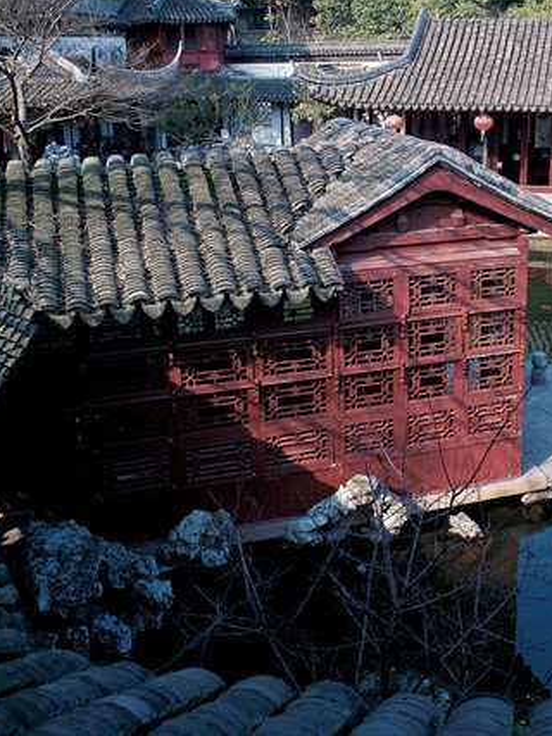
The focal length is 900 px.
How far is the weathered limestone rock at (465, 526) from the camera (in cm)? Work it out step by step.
Edge pixels: (447, 530), (482, 530)
Physical size ≈ 29.8 cm
Size in pixels = 482 - 447 = 35 px
Depth = focal length · physical size / size in pixels = 900 · 29.8 / 35 = 766.3 cm
